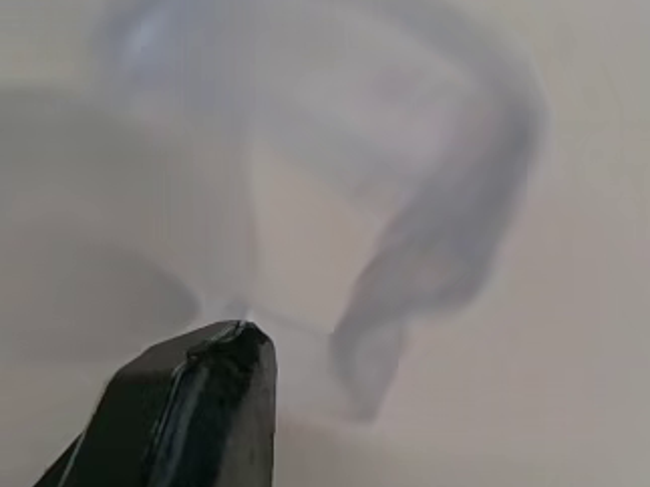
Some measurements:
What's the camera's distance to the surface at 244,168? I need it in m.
About 0.165 meters
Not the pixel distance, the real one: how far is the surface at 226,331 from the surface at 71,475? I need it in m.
About 0.026 meters
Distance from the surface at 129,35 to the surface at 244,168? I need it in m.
About 0.038 meters
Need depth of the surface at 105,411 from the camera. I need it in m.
About 0.071 meters
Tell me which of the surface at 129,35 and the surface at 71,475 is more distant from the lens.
The surface at 129,35
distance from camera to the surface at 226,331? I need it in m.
About 0.086 meters
